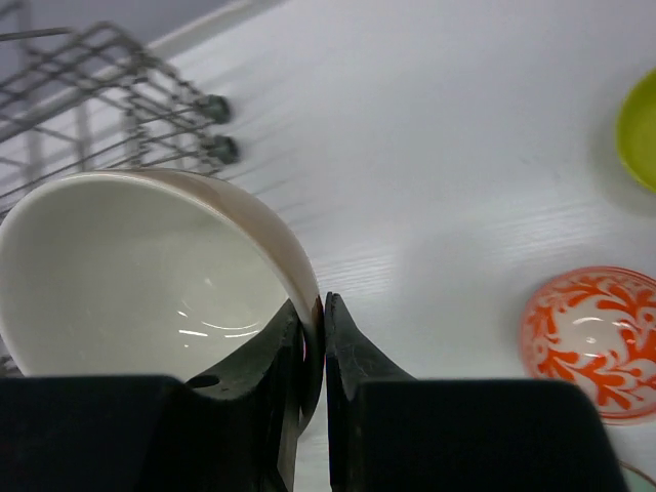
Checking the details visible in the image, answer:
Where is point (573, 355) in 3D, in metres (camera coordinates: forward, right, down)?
(0.324, 0.196, 0.085)

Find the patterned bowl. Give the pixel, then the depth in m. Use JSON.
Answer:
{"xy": [595, 338], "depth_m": 0.319}

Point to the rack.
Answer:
[135, 111]

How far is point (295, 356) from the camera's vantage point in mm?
88

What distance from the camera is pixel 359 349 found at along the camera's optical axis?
9.1cm

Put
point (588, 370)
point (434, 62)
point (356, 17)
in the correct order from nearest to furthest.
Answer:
point (588, 370), point (434, 62), point (356, 17)

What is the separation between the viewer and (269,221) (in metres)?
0.128

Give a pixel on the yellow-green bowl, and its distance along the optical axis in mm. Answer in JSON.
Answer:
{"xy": [641, 128], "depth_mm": 315}

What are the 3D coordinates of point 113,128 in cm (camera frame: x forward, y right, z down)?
(52.5, -28.3, -15.8)

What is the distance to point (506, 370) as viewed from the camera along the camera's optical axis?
1.168 ft

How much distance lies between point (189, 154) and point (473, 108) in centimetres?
30.8

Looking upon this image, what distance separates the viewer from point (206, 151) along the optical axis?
0.455 metres

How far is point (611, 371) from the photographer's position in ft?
1.019

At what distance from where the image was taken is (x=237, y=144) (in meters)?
0.466

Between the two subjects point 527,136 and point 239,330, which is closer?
point 239,330

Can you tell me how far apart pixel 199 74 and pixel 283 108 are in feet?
0.417

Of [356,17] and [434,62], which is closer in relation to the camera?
[434,62]

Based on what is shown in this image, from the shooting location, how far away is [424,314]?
1.259 ft

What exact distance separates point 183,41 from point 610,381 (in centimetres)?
56.1

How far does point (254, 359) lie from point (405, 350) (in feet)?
1.069
